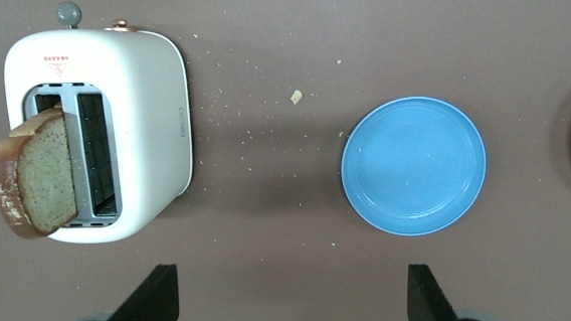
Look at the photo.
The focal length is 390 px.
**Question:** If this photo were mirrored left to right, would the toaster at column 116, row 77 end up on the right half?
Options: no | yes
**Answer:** yes

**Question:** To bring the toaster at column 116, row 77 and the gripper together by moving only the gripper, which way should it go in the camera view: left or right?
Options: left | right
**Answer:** left

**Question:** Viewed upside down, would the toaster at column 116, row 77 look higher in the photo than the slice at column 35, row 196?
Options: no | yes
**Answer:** no

